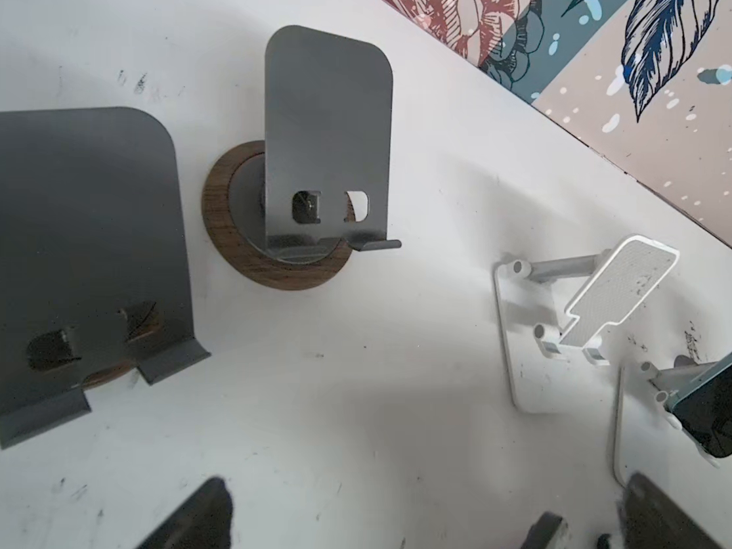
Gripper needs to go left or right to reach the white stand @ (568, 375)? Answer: right
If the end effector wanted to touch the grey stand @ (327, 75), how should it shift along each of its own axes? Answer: left by 4.6 centimeters, up by 5.9 centimeters, forward by 16.2 centimeters
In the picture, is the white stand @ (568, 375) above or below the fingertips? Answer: above
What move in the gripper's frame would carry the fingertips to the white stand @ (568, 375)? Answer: right by 12.3 centimeters, down by 17.5 centimeters, forward by 22.4 centimeters
